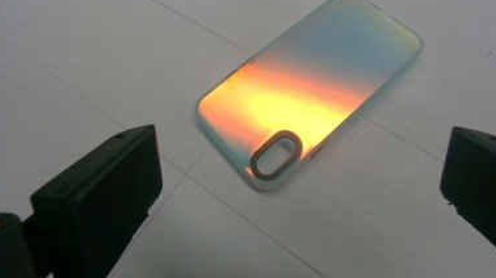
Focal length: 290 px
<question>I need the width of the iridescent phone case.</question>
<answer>78 mm or so.</answer>
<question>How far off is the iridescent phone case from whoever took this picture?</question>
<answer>Roughly 191 mm.</answer>
